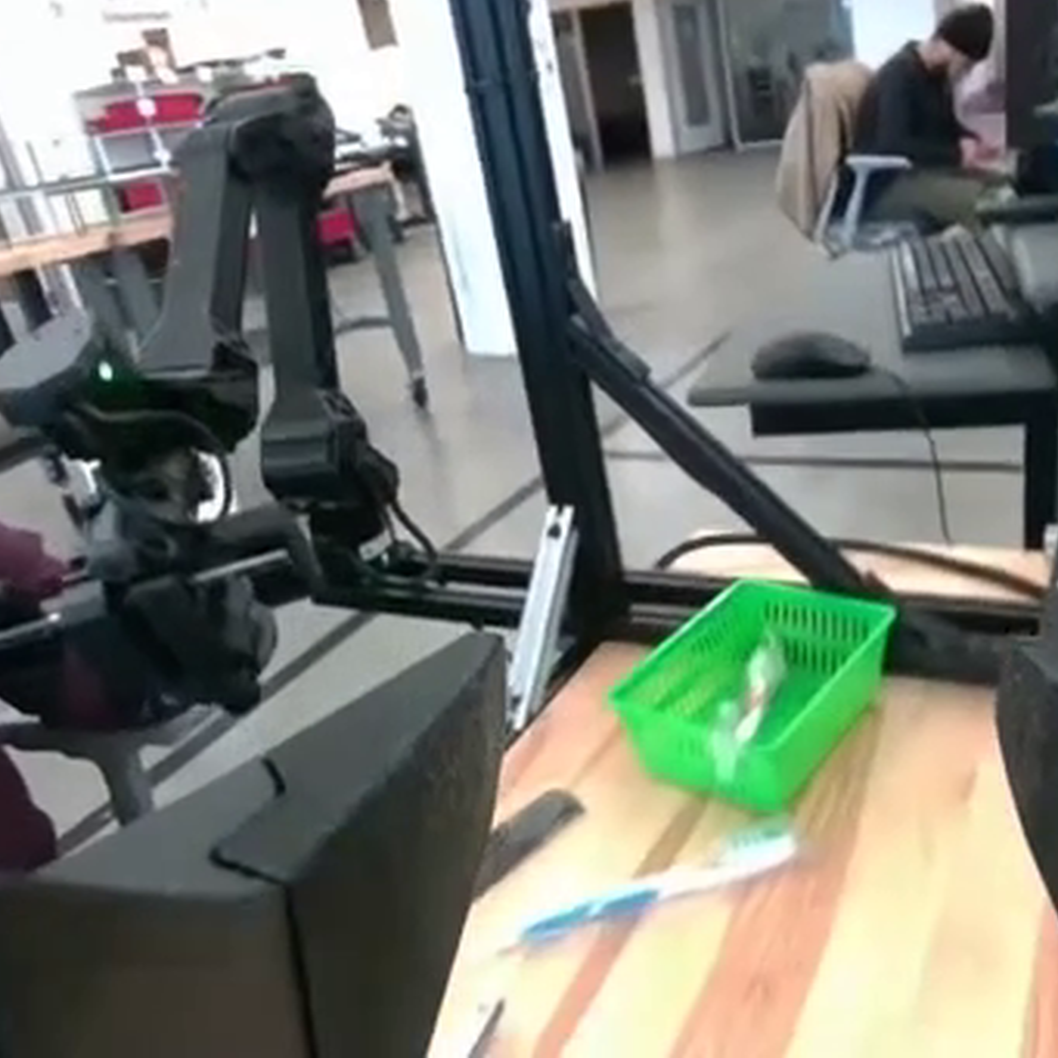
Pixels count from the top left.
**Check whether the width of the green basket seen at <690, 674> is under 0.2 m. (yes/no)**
yes

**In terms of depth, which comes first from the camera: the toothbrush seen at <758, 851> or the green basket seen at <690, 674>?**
In the depth comparison of the toothbrush seen at <758, 851> and the green basket seen at <690, 674>, the closer one is the toothbrush.

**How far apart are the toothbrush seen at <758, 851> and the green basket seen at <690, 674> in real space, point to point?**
The toothbrush seen at <758, 851> and the green basket seen at <690, 674> sit about 13.4 cm from each other.

